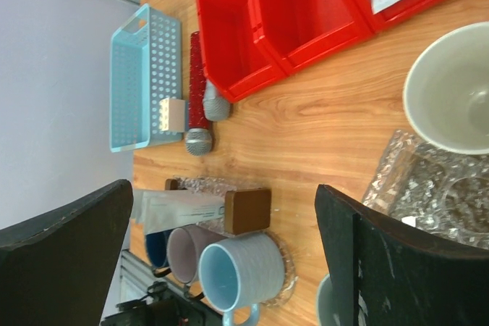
the standing toothpaste near (181,209) lateral side vs the fingertips	Left
the standing toothpaste near (181,209) ahead of fingertips along the gripper's axis	127 mm
